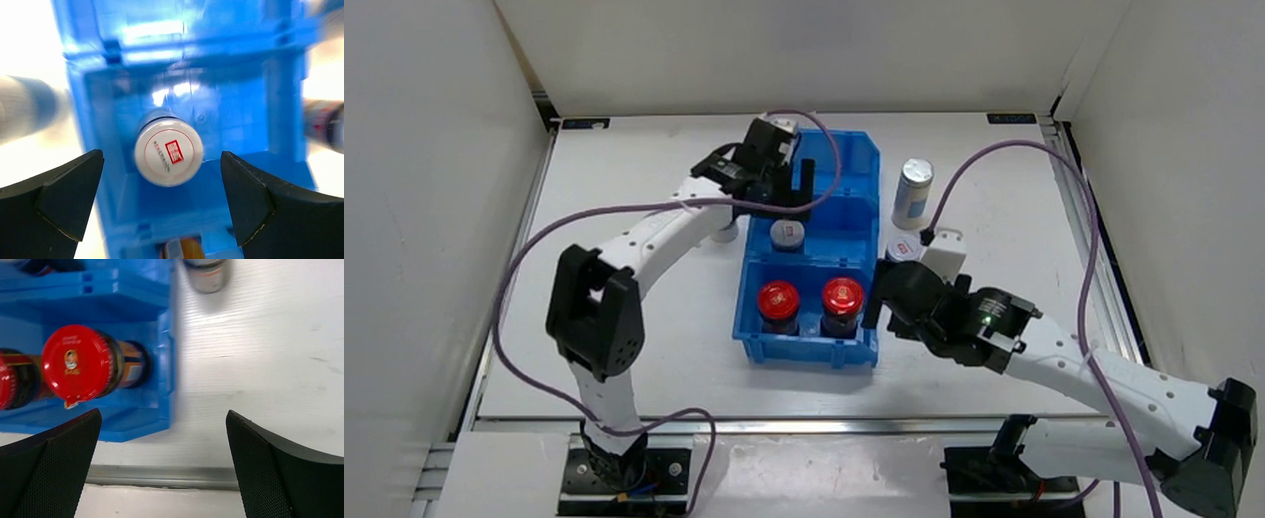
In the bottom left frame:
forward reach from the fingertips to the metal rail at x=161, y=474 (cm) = 2.3
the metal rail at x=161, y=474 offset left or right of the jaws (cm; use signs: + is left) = 1.0
